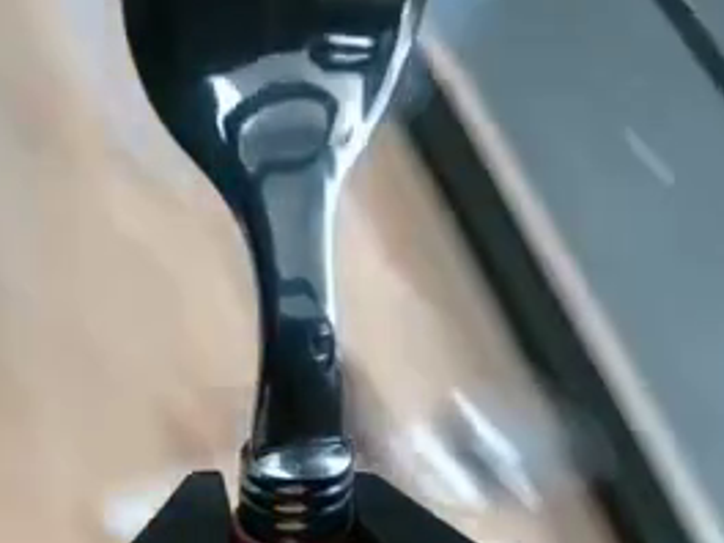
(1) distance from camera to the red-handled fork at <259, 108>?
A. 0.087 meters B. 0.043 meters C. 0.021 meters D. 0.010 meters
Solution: A. 0.087 meters
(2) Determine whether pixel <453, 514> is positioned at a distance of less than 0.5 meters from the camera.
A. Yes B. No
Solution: A. Yes
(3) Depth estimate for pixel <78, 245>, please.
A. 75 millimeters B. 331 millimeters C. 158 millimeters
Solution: B. 331 millimeters
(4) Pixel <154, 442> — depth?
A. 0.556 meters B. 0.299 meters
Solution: B. 0.299 meters
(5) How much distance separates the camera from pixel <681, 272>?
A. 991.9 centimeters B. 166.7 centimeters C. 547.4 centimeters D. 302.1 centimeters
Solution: B. 166.7 centimeters
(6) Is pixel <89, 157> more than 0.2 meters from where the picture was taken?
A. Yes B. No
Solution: A. Yes
